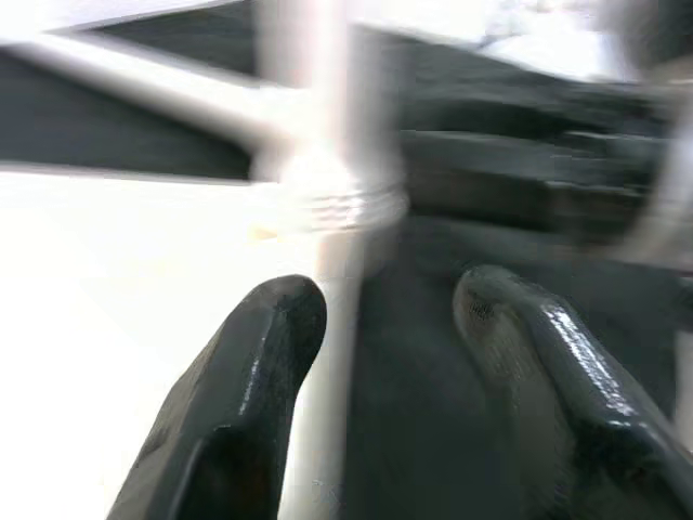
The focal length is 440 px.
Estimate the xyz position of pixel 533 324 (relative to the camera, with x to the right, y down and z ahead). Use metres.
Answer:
(0.029, 0.011, 0.070)

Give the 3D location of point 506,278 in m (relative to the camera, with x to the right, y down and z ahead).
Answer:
(0.031, 0.004, 0.087)

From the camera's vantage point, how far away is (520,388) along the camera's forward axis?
0.069 metres

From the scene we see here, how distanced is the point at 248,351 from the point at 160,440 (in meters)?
0.017

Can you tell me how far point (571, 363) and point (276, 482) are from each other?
47 mm

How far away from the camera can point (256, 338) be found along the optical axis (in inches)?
2.74

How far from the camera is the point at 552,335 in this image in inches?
2.63

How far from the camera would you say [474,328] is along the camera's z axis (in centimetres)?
8.9

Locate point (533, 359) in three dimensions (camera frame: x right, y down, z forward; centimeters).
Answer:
(2.8, 1.5, 6.6)

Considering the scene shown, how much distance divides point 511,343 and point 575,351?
0.011 metres

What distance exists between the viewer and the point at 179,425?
0.059 m

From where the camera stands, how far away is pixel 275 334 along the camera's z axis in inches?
2.84

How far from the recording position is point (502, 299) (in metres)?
0.079

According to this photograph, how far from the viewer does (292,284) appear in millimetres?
92

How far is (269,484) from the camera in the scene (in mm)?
64
